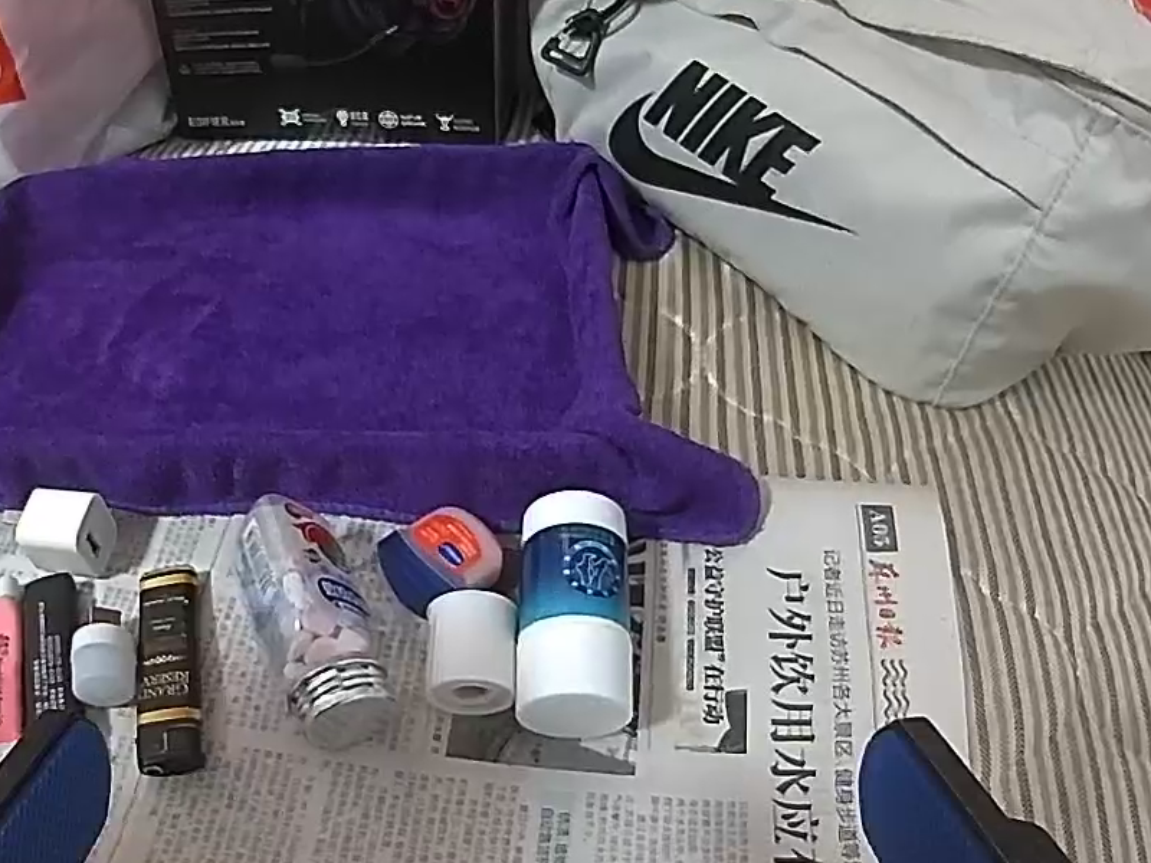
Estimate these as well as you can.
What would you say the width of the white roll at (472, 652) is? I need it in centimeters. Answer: 2.7 cm
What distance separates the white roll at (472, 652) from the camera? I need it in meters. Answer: 0.268 m
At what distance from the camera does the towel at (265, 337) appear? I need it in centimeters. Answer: 39.6 cm
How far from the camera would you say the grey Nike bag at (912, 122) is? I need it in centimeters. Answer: 30.4 cm
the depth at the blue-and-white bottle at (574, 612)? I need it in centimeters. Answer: 26.6 cm
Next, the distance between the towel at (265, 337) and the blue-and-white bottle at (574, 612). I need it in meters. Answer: 0.210 m
